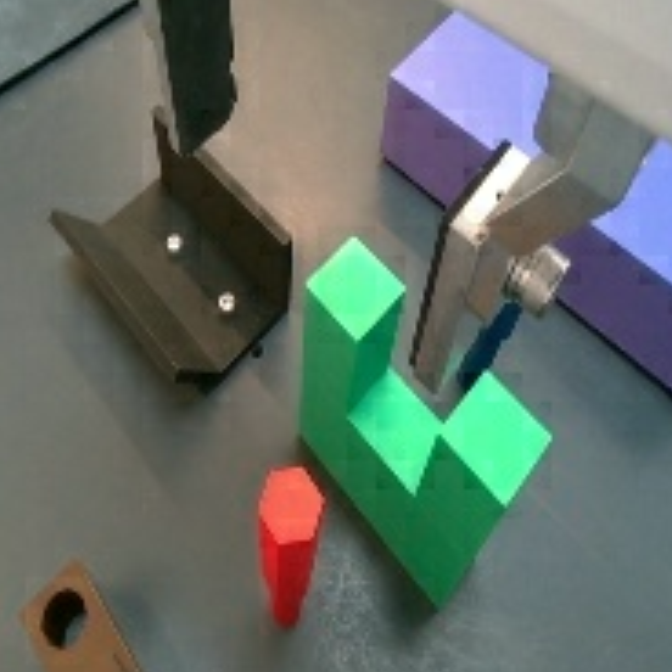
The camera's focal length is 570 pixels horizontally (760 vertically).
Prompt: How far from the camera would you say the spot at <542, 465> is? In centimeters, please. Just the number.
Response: 32.2

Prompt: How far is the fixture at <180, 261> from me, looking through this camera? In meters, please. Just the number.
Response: 0.354

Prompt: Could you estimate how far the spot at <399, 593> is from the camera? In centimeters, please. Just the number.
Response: 28.4

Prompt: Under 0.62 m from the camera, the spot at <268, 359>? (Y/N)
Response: Y

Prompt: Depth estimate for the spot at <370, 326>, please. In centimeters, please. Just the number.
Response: 22.9

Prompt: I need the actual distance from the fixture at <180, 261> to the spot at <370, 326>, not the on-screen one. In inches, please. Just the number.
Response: 6.7

